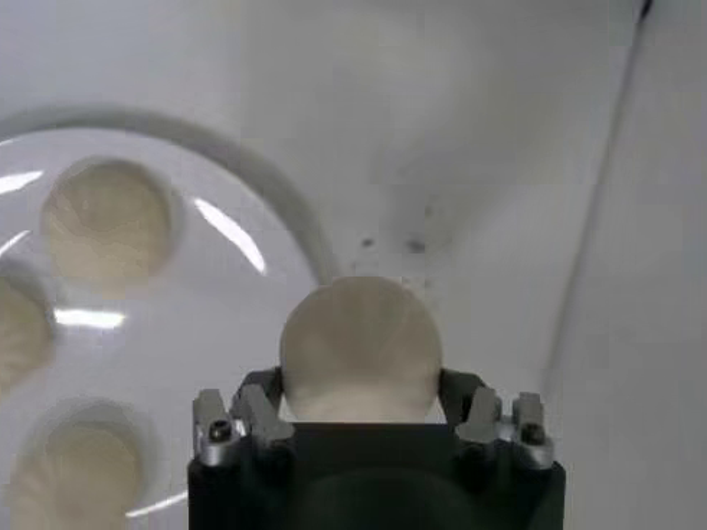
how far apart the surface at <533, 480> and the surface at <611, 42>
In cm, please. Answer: 43.8 cm
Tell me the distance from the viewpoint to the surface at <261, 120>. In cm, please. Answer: 36.4 cm
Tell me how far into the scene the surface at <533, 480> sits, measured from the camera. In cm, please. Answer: 14.4 cm
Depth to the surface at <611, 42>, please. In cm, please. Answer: 44.1 cm
